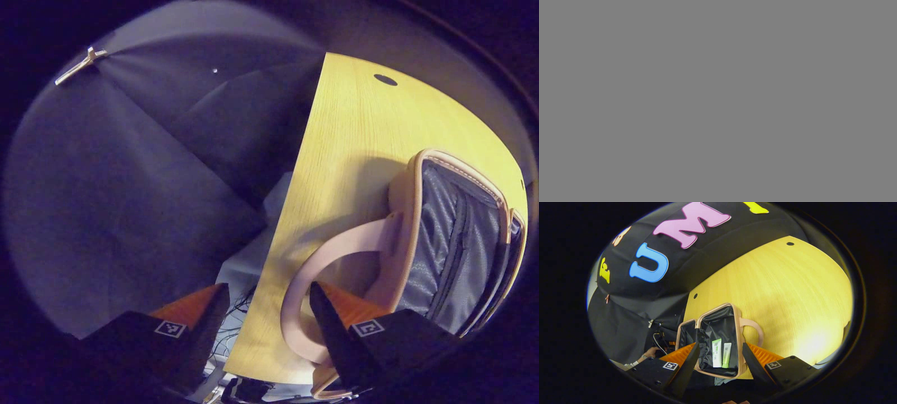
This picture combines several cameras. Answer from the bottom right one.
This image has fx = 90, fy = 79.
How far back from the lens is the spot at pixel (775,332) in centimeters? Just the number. 24.3
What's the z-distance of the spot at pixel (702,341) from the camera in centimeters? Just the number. 41.0
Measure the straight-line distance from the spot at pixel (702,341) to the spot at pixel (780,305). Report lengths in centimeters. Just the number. 39.1
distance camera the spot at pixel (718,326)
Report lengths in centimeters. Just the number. 41.2
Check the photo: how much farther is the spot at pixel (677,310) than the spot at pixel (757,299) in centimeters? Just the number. 50.2
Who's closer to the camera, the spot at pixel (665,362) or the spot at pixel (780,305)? spot at pixel (665,362)
